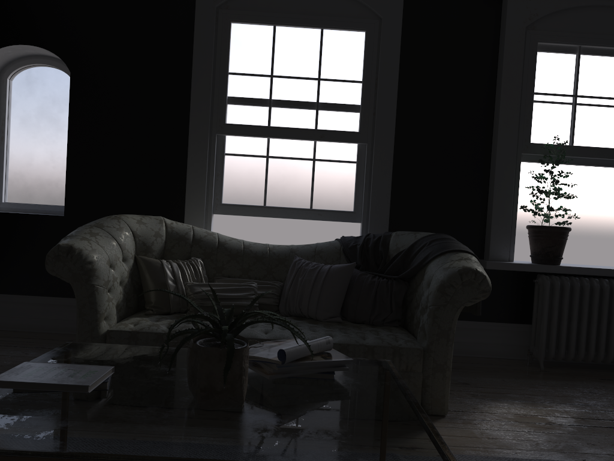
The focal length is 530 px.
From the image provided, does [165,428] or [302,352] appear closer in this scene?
[165,428]

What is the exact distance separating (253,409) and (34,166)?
14.8ft

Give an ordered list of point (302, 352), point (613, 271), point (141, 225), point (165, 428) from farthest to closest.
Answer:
point (613, 271)
point (141, 225)
point (302, 352)
point (165, 428)

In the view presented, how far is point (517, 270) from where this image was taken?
468 centimetres

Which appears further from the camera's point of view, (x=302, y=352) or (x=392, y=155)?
(x=392, y=155)

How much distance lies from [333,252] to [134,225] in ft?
5.08

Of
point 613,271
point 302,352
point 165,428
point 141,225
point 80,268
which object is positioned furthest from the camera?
point 613,271

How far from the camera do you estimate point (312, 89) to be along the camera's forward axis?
4.81 meters

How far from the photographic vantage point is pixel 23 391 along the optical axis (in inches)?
66.3

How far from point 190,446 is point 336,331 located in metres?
2.19

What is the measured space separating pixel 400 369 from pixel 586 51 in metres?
3.54

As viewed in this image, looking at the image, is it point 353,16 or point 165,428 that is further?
point 353,16

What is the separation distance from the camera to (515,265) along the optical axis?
4.68 metres

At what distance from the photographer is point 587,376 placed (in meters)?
4.50

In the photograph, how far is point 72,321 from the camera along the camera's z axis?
16.1ft

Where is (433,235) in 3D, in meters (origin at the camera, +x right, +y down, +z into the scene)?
(0.94, -0.05, 3.95)

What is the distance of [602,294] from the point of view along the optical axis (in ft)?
15.2

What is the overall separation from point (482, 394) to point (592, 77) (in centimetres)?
308

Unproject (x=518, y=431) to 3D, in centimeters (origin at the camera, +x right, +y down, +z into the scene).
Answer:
(125, 113, 314)

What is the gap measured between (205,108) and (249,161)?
1.98 ft

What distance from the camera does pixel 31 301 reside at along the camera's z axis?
16.1 feet

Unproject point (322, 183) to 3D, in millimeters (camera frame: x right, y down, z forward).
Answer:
(141, -525, 4892)

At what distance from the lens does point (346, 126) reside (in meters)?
4.83
